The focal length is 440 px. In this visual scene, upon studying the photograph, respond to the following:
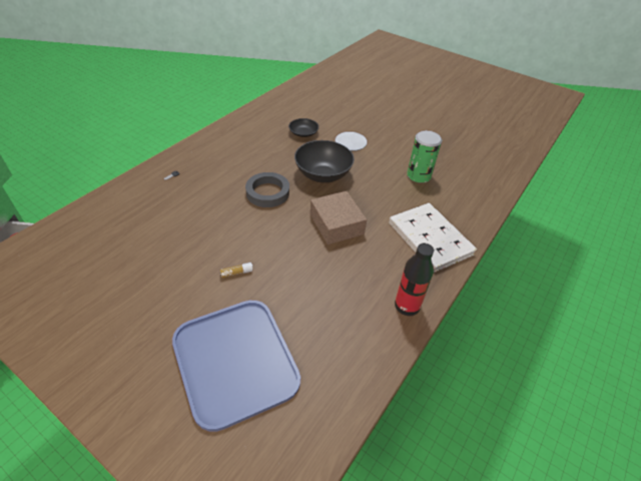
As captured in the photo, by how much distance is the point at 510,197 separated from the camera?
113.4 cm

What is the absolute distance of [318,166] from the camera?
1181 mm

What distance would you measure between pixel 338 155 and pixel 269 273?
42.3cm

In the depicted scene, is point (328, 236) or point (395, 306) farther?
point (328, 236)

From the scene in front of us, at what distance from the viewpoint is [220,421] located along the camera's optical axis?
0.705 meters

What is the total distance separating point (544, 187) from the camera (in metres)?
2.295

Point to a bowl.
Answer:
(324, 160)

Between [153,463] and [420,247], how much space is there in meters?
0.547

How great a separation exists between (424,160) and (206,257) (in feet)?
1.909

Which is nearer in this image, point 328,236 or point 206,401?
point 206,401

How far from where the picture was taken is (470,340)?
1.638 metres

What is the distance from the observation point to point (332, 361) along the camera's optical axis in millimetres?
791

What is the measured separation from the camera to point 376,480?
1293 millimetres

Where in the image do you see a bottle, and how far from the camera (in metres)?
(415, 281), 0.789 metres

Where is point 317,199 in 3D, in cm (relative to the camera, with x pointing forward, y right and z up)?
(102.1, -0.6, 9.5)

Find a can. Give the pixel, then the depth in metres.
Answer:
(424, 156), 1.095 metres

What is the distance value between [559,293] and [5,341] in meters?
1.866

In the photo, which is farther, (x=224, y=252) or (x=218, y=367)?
(x=224, y=252)

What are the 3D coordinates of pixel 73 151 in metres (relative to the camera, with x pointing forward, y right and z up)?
(2.323, -1.312, 0.471)

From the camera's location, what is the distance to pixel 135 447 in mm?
675
